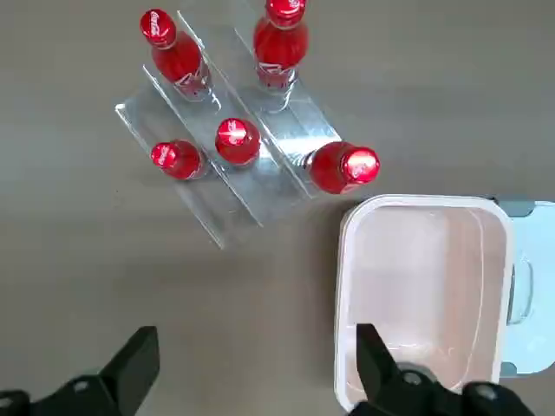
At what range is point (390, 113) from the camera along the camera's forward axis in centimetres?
56.8

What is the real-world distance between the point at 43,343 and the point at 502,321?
752 millimetres

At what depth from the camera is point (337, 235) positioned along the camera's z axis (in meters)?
0.59

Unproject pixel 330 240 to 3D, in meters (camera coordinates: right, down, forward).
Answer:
(0.092, 0.055, 0.592)

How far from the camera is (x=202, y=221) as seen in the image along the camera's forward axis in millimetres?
580

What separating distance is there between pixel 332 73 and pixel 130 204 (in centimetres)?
40.7

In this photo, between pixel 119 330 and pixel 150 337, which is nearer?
pixel 150 337

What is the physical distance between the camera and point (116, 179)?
56.7cm

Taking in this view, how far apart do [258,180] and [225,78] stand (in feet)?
0.58

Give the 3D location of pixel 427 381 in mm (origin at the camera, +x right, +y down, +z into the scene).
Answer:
(42, 49, 95)

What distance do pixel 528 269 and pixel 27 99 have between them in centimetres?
91.1

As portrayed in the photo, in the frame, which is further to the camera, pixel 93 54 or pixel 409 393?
pixel 93 54

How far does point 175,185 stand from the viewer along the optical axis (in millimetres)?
572

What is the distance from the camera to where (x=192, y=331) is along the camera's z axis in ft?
1.98

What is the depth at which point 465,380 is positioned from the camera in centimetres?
53.4

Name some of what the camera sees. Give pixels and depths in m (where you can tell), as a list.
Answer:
- pink basket (343, 286): 0.453 m
- clear acrylic rack (227, 189)

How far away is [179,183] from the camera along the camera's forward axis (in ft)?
1.87

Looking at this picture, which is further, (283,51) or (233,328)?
(233,328)
